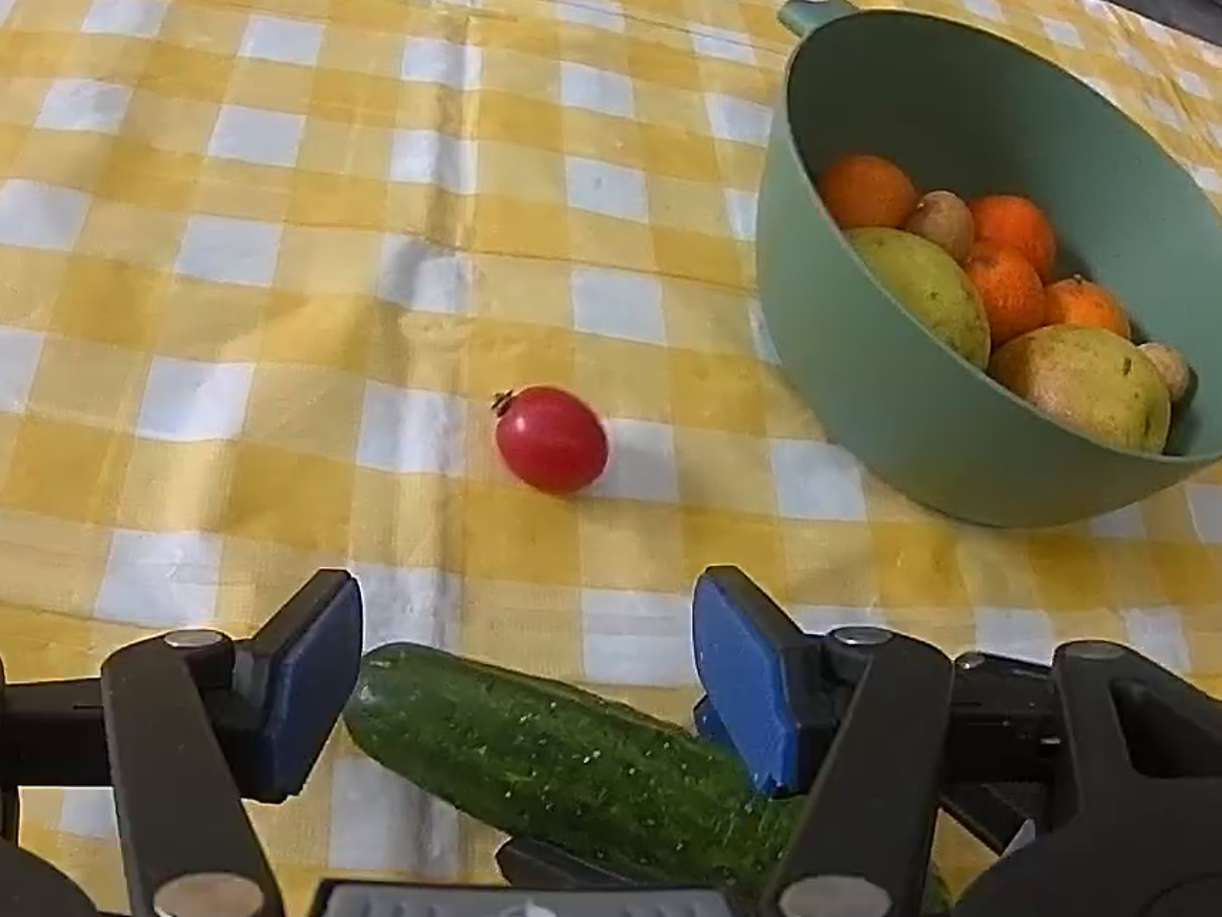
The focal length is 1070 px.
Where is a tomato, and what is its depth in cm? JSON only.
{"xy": [551, 439], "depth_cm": 28.4}
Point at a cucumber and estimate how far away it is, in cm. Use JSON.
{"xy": [566, 757], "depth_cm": 21.5}
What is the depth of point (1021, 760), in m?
0.088
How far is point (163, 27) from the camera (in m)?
0.381
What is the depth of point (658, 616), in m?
0.280
